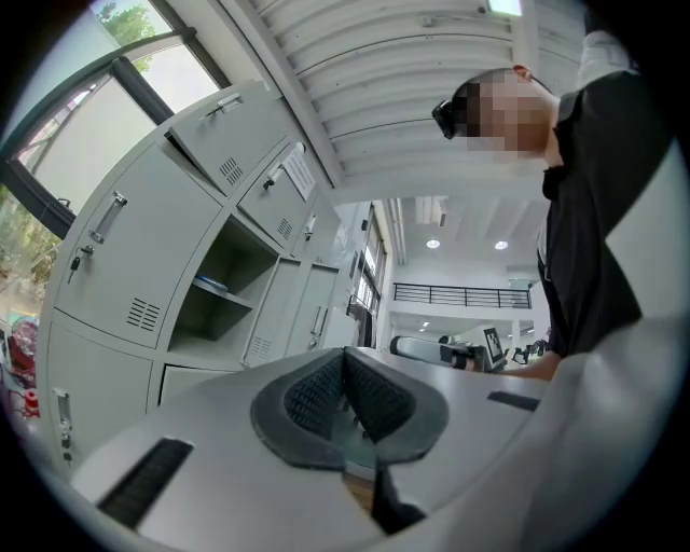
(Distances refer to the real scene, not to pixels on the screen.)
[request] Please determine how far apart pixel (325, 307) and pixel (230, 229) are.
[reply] roughly 0.45 meters
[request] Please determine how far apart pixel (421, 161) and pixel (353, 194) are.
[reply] roughly 0.86 meters
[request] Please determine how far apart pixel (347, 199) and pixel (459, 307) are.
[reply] roughly 5.48 meters
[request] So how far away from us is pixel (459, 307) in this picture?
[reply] roughly 4.98 meters
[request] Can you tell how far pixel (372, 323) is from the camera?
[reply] roughly 2.62 meters
